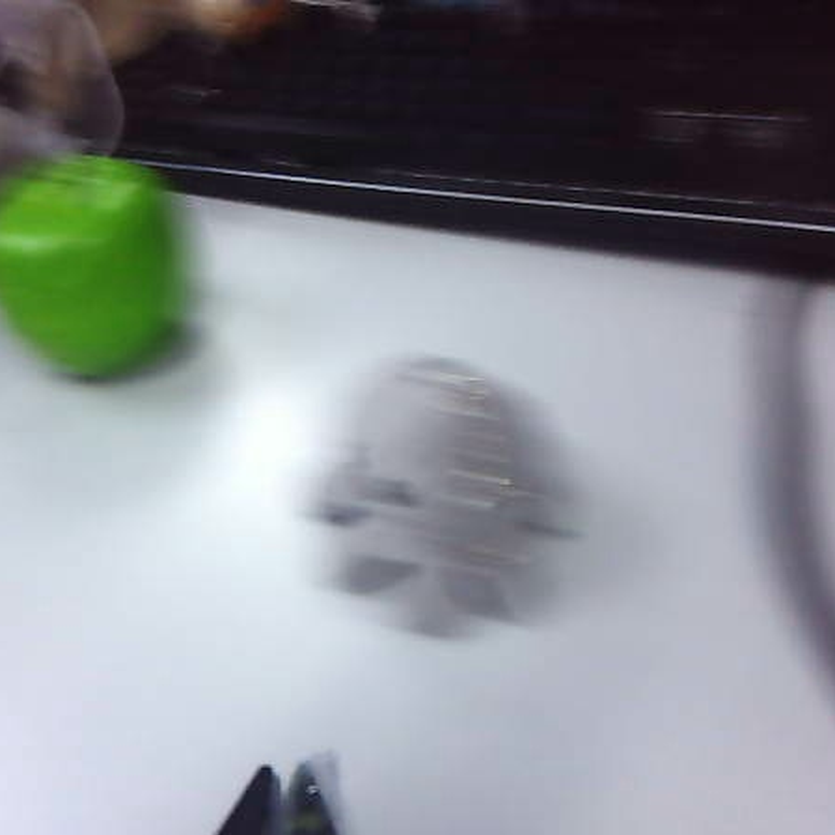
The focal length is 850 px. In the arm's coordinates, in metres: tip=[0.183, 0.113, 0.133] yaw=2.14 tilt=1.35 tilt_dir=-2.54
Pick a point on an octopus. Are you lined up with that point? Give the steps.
Octopus: at (448, 491)
Spot straight below the gripper: below the picture
Error right in the picture ≈ 0.021 m
Error up in the picture ≈ 0.111 m
Picture right, in the arm's axes = (cos(yaw), sin(yaw)) = (cos(2.14), sin(2.14)) = (-0.539, 0.842)
Picture up, in the arm's axes = (-sin(yaw), cos(yaw)) = (-0.842, -0.539)
Move = error right * picture right + error up * picture up = 0.021 * (-0.539, 0.842) + 0.111 * (-0.842, -0.539) = (-0.105, -0.042) m
Target = tip + move = (0.183, 0.113) + (-0.105, -0.042) = (0.078, 0.071) m
Length of the move = sqrt((-0.105)^2 + (-0.042)^2) = 0.113 m
Lined up (within 0.02 m)? 0.113 >= 0.02, so no
